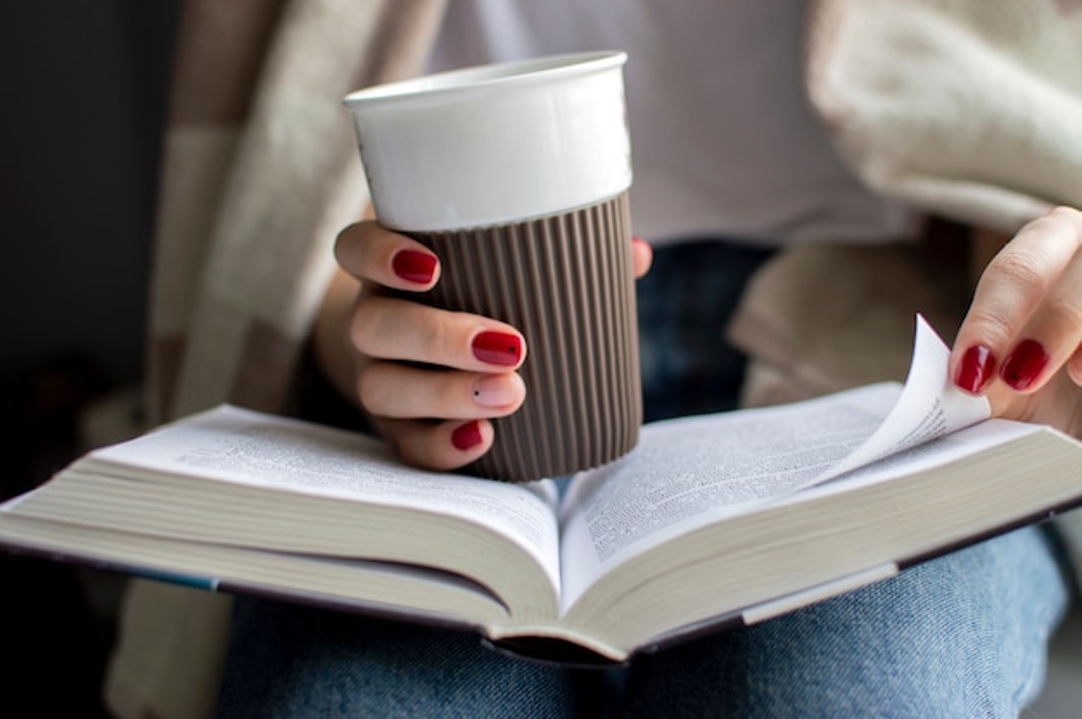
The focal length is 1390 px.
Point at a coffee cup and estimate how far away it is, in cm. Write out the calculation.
Location: (524, 235)
Edge pixels: (469, 69), (597, 464)
Span in pixels = √((597 - 469)² + (464 - 69)²) = 415 px
Physical span ≈ 12.8 cm
Distance from the camera = focal length · physical span / span in pixels = 1390 · 12.8 / 415 = 42.9 cm
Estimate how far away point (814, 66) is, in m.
0.57
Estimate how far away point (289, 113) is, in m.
0.59
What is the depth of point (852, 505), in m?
0.39
